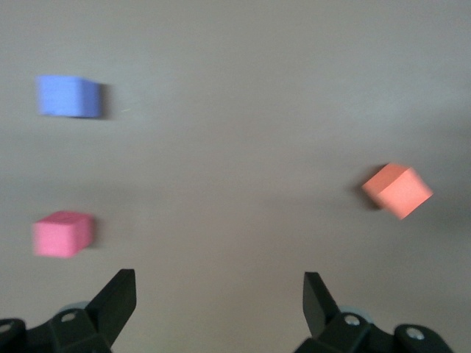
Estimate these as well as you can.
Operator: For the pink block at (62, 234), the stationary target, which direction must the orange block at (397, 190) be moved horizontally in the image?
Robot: left
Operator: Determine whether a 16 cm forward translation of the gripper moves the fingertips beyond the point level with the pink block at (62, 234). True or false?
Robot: False
